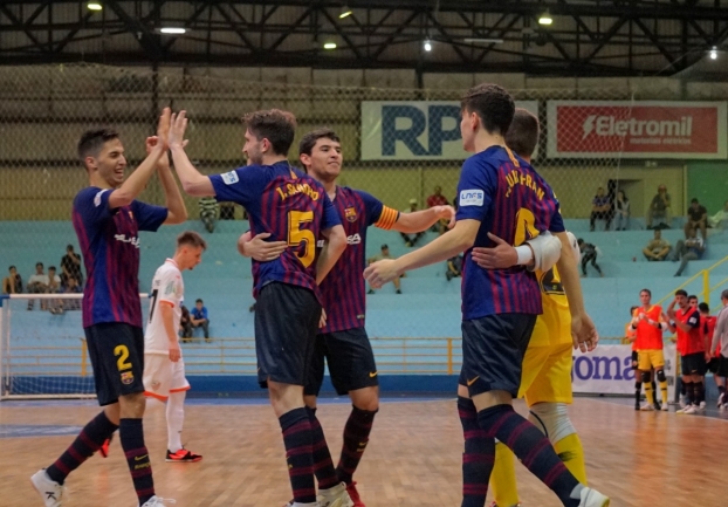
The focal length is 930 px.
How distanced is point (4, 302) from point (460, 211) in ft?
50.0

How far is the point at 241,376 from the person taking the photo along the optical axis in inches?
738

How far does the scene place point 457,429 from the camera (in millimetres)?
10750

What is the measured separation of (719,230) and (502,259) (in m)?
19.0

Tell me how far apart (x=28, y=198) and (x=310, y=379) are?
66.3 ft

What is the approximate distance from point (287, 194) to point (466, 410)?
142 cm

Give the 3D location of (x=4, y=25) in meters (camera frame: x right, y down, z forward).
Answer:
(-10.16, -6.44, 26.23)

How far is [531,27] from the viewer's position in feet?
86.9

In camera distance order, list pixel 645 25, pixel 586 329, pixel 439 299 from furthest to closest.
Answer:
pixel 645 25 → pixel 439 299 → pixel 586 329

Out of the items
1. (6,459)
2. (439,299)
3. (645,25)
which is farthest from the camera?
(645,25)

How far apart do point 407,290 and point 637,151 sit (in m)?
7.65

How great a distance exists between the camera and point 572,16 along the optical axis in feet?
88.0

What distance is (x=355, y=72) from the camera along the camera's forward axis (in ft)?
88.6

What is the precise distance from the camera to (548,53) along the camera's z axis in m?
27.8

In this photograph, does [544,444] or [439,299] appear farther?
[439,299]

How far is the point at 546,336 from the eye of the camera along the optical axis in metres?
4.27

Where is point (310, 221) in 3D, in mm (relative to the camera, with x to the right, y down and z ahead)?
(-274, -162, 4773)

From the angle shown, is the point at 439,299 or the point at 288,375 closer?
the point at 288,375

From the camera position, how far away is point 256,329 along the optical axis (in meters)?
4.57

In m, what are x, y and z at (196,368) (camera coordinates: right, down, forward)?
(-3.58, 2.44, 19.80)

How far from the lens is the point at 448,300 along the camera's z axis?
21.9 metres

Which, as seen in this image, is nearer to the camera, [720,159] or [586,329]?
[586,329]

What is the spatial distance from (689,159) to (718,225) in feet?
14.2
